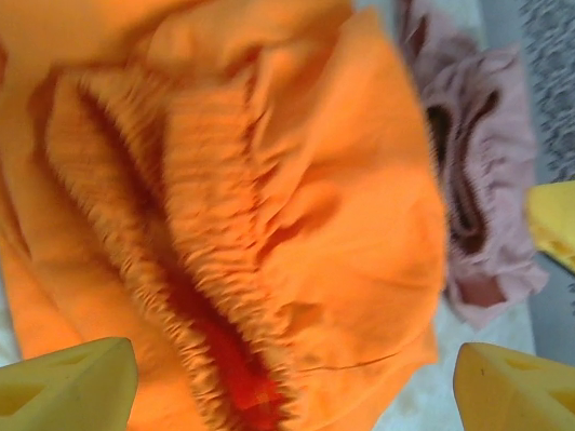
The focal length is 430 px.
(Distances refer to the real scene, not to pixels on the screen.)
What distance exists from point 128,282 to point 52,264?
34 millimetres

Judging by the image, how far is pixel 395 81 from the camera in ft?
0.804

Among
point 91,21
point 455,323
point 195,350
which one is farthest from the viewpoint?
point 455,323

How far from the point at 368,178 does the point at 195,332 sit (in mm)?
113

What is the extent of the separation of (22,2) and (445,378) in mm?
409

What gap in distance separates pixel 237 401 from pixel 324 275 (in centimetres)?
8.5

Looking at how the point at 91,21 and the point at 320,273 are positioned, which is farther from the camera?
the point at 320,273

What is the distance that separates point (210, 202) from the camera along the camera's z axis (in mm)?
169

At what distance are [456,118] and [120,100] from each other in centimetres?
30.1

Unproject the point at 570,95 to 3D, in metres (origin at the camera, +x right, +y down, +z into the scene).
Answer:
(0.401, -0.170, 0.589)

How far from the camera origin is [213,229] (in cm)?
17.0

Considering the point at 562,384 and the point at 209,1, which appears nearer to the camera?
the point at 562,384

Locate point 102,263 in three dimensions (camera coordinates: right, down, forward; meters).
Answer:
(-0.072, 0.019, 0.166)

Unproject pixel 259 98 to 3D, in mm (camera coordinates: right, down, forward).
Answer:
(-12, -50, 182)

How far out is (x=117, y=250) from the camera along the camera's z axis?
5.98 inches

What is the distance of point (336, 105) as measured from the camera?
0.204 metres

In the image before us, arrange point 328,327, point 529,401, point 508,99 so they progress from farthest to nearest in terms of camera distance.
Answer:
point 508,99, point 328,327, point 529,401

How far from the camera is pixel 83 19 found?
0.547 feet

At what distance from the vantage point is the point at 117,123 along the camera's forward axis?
0.523 feet

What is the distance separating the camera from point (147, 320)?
172 millimetres

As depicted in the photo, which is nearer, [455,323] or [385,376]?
[385,376]

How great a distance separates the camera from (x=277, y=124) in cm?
18.4

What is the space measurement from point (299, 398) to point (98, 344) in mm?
73
